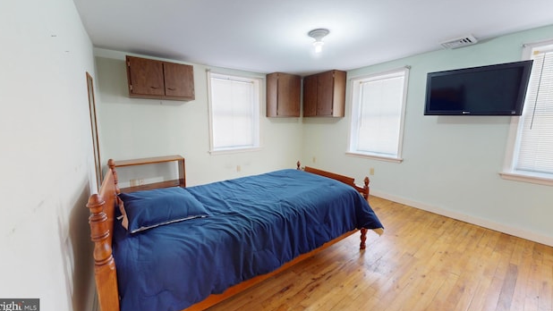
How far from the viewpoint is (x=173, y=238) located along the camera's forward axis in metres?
1.39

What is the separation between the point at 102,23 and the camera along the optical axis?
7.03 feet

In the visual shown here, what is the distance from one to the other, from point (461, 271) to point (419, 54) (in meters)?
2.85

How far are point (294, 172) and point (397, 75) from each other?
7.76 ft

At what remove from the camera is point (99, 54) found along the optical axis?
2.85 meters

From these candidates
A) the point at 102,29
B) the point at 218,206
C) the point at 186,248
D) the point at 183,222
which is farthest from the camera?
the point at 102,29

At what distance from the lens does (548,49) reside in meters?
2.37

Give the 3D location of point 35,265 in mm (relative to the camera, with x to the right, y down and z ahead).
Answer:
(-799, 366, 714)

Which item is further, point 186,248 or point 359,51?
point 359,51

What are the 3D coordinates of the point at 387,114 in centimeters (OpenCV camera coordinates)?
(192, -70, 378)

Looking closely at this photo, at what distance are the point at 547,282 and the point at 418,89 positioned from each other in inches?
99.5

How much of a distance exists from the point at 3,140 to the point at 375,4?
2.35m

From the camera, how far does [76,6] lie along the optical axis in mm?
1809

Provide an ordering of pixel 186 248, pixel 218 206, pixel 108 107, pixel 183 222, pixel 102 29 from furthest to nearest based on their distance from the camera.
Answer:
1. pixel 108 107
2. pixel 102 29
3. pixel 218 206
4. pixel 183 222
5. pixel 186 248

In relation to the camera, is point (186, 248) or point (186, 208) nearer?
point (186, 248)

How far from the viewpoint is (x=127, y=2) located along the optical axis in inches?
69.6

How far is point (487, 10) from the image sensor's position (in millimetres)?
1968

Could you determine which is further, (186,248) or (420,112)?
(420,112)

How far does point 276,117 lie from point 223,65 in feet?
4.83

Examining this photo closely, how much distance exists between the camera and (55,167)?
3.36ft

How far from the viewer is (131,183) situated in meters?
3.21

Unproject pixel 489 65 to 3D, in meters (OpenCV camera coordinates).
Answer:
(2.50, -1.05, 2.58)

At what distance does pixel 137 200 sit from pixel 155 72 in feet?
6.98
